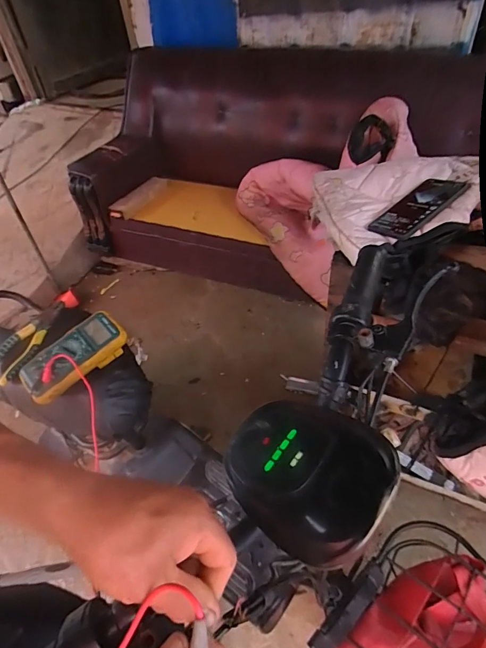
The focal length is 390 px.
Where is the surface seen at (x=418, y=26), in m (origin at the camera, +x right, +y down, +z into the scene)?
(0.701, -1.191, 1.570)

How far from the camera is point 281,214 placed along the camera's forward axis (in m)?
1.611

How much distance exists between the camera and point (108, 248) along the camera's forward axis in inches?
75.65

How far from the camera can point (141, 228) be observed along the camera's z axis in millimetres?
1791

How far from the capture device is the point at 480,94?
4.557 ft

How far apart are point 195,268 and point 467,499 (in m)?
1.354

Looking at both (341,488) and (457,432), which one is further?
(457,432)

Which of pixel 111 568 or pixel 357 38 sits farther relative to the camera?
pixel 357 38

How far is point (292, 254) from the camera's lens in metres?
1.479

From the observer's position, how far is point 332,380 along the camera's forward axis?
397 mm

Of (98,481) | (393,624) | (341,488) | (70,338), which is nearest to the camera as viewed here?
(98,481)

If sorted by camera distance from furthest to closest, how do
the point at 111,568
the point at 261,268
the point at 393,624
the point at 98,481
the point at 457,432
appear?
the point at 261,268
the point at 457,432
the point at 393,624
the point at 98,481
the point at 111,568

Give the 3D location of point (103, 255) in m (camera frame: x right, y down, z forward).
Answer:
(-0.742, -0.363, 2.084)

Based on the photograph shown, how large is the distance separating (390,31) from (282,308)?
3.999 feet

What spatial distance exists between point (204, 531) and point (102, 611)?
0.115 meters

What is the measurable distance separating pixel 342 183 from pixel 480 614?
67.2 cm

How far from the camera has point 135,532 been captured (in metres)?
0.241

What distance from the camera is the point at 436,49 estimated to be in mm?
1567

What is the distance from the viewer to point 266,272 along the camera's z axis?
164.2 centimetres

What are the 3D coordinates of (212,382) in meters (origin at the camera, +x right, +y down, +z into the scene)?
(-0.122, 0.238, 1.591)

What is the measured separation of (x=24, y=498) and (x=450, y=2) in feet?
6.691

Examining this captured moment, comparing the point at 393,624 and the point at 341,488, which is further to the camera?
the point at 393,624

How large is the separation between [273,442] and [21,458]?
0.198 meters
